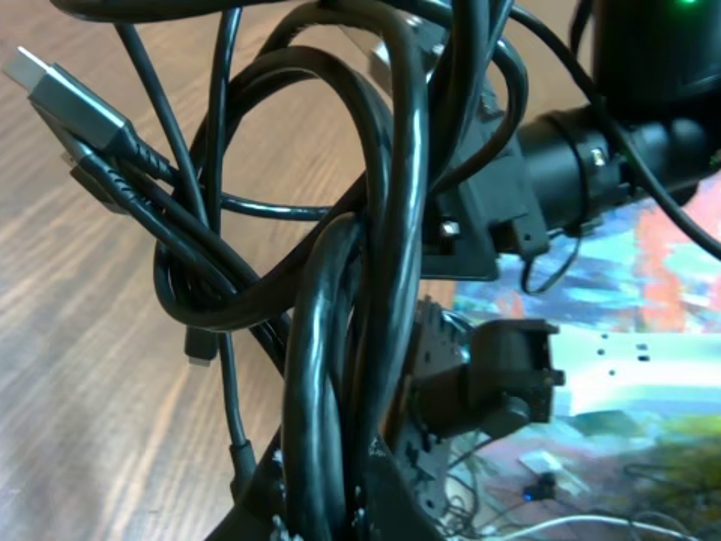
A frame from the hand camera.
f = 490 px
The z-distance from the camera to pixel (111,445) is 32 cm.
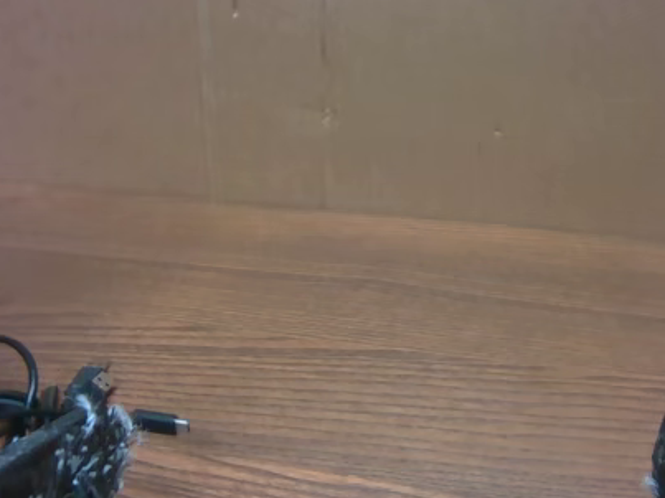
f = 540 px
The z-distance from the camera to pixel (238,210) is 66 cm.
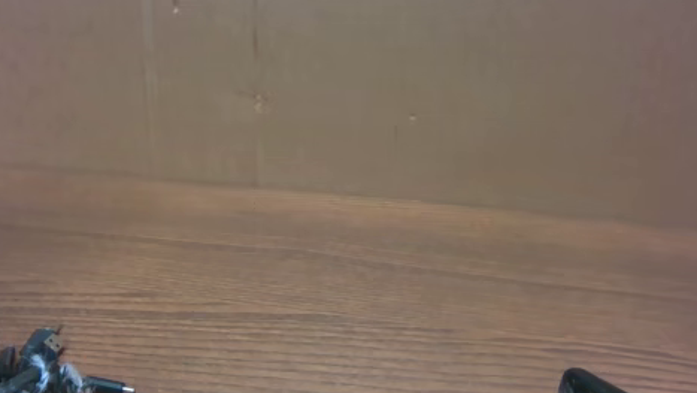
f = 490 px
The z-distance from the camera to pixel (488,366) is 36 cm.
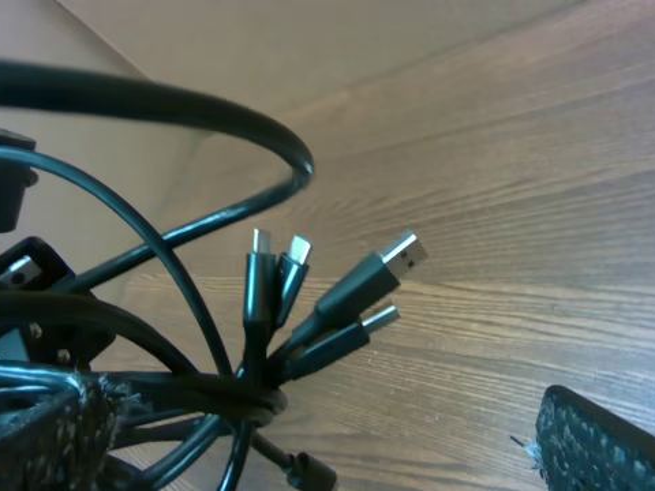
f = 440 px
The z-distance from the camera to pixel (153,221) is 105 cm.
